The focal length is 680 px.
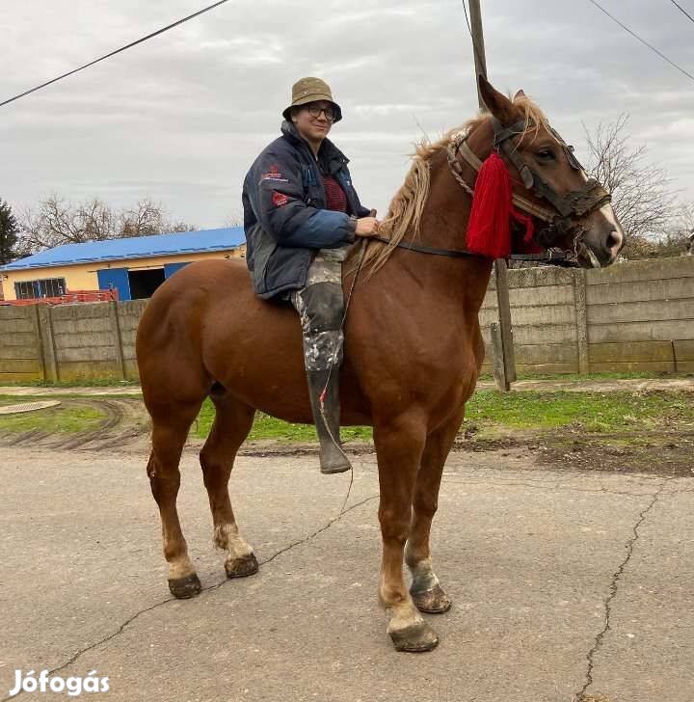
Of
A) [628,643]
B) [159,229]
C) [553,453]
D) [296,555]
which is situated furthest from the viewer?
[159,229]

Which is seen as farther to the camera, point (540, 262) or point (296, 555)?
point (296, 555)

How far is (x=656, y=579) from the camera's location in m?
3.73

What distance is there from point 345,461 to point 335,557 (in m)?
1.14

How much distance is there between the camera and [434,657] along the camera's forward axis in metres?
3.15

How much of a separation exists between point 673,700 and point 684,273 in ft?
30.1

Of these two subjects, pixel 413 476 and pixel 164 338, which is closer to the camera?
pixel 413 476

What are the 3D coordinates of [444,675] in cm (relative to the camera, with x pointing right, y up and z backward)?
(43, -141, -298)

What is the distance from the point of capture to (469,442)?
7156 mm

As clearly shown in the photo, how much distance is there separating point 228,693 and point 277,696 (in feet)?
0.71

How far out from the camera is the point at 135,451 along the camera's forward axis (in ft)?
25.9

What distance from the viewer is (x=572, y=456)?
630cm

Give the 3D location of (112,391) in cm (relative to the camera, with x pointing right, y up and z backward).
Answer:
(-450, -79, -1310)

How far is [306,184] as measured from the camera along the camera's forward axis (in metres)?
3.67

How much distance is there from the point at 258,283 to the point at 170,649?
1.90 m

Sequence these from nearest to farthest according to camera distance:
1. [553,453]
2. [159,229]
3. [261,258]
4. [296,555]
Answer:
[261,258]
[296,555]
[553,453]
[159,229]

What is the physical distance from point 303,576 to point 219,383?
129 cm

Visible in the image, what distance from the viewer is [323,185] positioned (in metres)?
3.76

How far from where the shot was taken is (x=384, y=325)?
3.31 m

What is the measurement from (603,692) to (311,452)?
4.70 m

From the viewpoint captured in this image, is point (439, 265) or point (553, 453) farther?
point (553, 453)

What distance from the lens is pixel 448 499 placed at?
5.33 metres

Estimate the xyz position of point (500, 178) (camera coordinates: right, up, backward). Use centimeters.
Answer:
(70, 79, -313)
